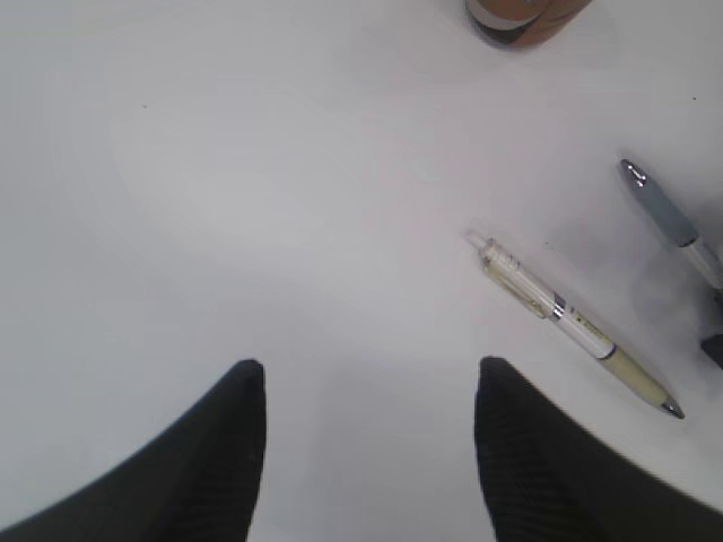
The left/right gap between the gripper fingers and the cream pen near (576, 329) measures 4in right.
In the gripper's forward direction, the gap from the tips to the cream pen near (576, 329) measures 6in.
